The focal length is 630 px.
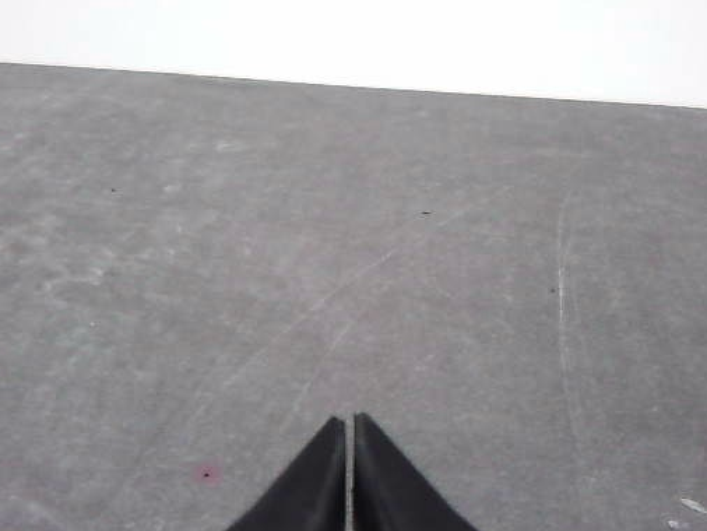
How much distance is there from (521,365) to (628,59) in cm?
48.6

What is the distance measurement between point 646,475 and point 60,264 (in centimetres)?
32.3

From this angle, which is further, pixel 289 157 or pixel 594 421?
pixel 289 157

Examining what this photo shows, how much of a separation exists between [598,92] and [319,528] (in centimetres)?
69.9

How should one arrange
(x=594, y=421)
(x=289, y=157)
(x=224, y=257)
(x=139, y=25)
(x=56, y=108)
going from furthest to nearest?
(x=139, y=25) → (x=56, y=108) → (x=289, y=157) → (x=224, y=257) → (x=594, y=421)

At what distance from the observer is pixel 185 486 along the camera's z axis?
24.4 centimetres

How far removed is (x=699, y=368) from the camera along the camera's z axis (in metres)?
0.32

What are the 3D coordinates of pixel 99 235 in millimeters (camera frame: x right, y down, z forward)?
(-161, -19, 401)

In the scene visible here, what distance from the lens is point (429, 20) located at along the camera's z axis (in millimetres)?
663

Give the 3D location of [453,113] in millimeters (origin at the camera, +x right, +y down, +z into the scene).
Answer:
(100, -151, 637)

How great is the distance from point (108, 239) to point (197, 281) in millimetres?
77

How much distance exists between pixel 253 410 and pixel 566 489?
135mm

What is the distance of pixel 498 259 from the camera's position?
0.40 m

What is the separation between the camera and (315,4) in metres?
0.66

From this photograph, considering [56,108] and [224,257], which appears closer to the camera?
[224,257]

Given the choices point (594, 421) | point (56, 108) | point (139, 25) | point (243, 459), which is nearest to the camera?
point (243, 459)

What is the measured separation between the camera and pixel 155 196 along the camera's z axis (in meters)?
0.45

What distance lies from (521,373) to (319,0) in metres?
0.49

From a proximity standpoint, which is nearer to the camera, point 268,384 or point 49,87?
point 268,384

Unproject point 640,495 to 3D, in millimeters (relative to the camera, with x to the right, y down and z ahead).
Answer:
(114, 92, 251)

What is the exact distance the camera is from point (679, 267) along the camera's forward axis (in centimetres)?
40.4

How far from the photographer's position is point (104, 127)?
1.826 ft

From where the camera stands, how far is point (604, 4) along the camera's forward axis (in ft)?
2.12
